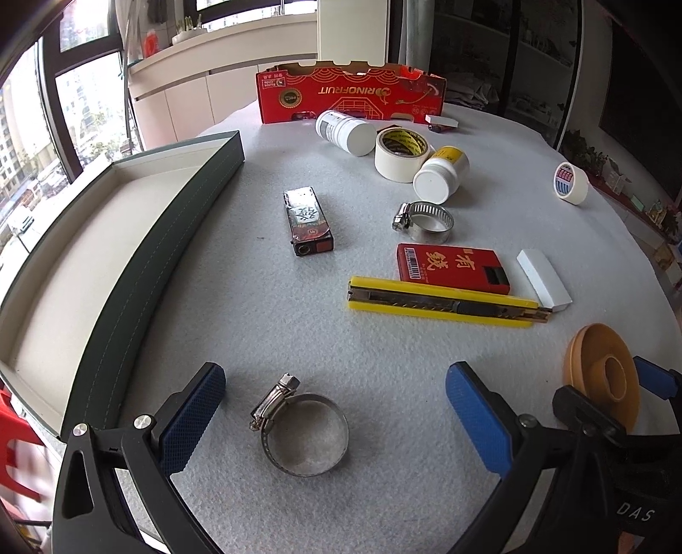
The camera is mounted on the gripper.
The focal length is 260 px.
Q: distance between the point at (216, 250) and the grey felt table seen at (255, 323)? -> 6.8 centimeters
Which sits further from the lens, the steel hose clamp seen at (304, 431) or the grey felt table seen at (255, 323)? -> the grey felt table
From where this photo was taken, how far away is the point at (216, 250)? -> 16.3 centimeters
Which is further into the scene, the point at (228, 472) or the point at (199, 194)? -> the point at (199, 194)
Where along the depth axis is the point at (490, 417), counting from the camera? -> 6.6 centimeters
Distance to the point at (473, 119) exceeds distance to the point at (173, 326) by how much? -> 28.7 centimeters
What depth would a depth sensor at the camera report for the point at (546, 208)? -> 21.0 centimeters
How far do you reckon the point at (490, 417) is from the steel hose clamp seen at (304, 431)? -> 7.2 centimeters
